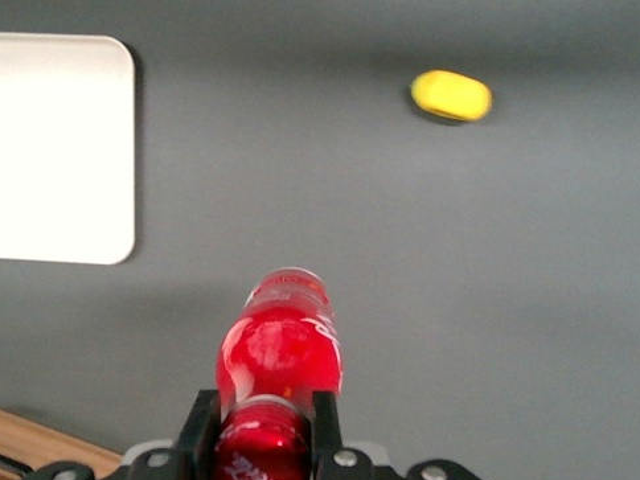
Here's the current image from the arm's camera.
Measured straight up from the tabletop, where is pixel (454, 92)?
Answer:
44 mm
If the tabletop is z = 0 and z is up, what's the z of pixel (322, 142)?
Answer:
0 mm
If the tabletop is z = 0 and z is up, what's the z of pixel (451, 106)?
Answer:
41 mm
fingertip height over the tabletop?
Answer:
467 mm
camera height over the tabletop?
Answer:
611 mm
